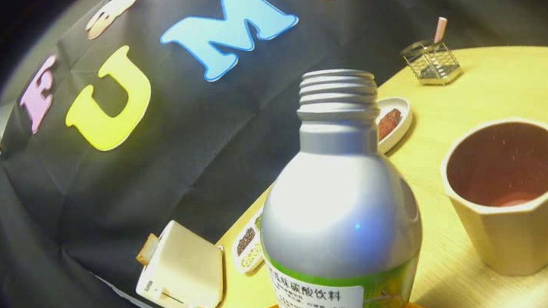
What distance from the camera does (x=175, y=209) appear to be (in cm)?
69.6

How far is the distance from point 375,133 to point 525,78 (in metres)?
0.462

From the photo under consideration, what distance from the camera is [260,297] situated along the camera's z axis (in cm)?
32.4

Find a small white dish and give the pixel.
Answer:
(405,111)

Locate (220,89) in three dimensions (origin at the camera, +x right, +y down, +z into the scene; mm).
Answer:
(-161, -214, 689)

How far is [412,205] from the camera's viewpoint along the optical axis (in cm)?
7.4

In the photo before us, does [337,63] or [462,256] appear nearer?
[462,256]

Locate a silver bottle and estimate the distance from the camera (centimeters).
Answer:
(342, 228), 6.7 centimeters

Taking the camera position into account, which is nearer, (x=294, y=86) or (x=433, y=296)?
(x=433, y=296)

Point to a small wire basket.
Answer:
[431, 62]

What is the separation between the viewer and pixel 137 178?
669 millimetres

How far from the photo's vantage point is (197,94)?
2.235 feet

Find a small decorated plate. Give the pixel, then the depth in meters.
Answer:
[248,239], 0.475 meters

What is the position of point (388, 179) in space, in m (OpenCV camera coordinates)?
(0.037, 0.009, 0.075)

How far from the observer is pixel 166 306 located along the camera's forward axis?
0.339 metres

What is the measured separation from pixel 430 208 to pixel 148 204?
0.725m

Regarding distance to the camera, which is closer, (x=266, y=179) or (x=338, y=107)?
(x=338, y=107)

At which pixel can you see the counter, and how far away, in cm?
(536, 97), 21.4 cm

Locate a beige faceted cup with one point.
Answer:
[510, 220]

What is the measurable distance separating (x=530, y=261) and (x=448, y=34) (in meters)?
0.994

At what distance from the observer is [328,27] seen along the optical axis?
708 millimetres

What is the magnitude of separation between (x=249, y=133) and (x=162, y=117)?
0.876 feet

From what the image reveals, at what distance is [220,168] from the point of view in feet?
2.315
